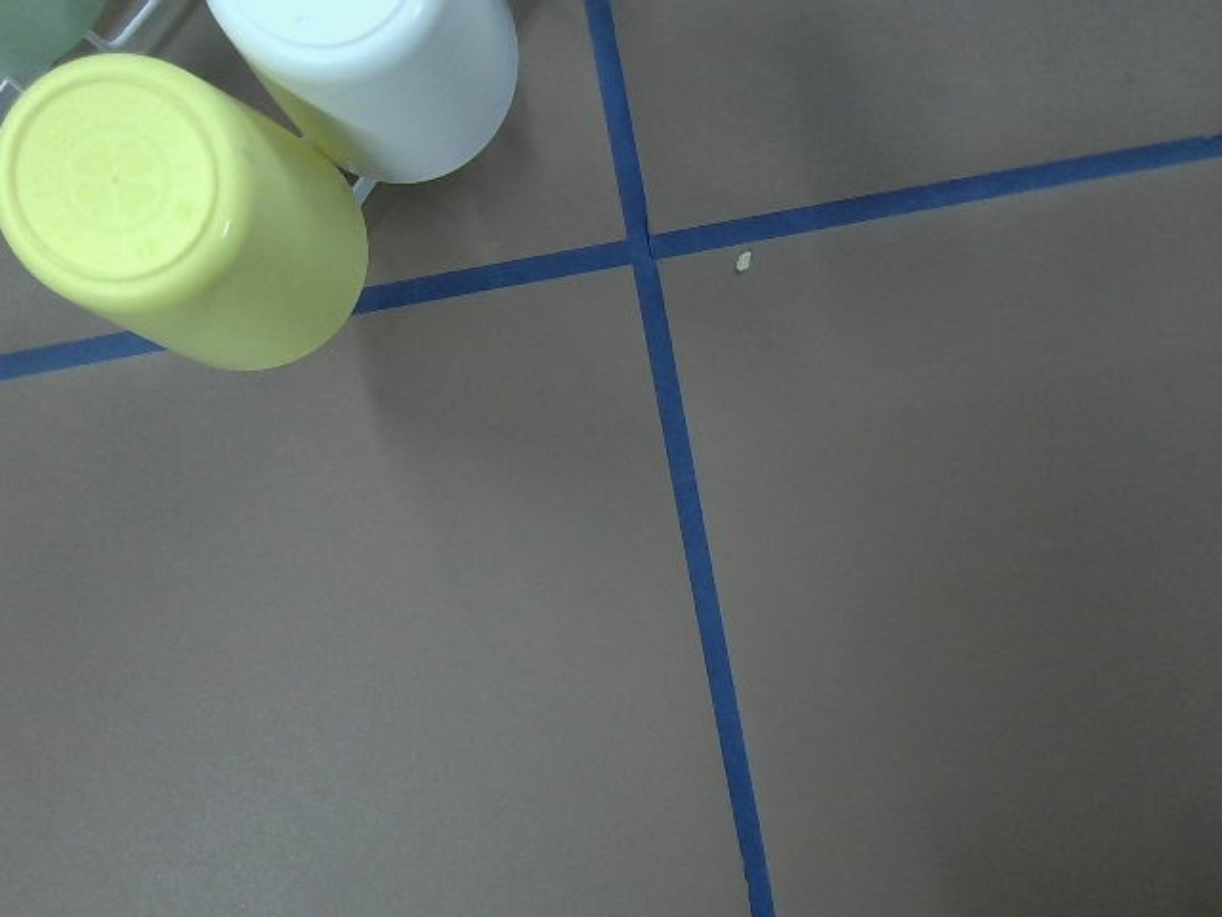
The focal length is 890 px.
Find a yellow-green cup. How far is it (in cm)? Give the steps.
Location: (167, 209)
Endpoints: (118, 324), (238, 104)
Span in pixels = sqrt((238 - 118)^2 + (324 - 104)^2) = 251 px
Physical span: about 5.8 cm
Depth = focal length * physical span / span in pixels = 890 * 5.8 / 251 = 20.6 cm
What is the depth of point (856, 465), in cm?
36.2
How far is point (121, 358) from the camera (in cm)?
35.1
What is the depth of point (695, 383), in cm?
35.8
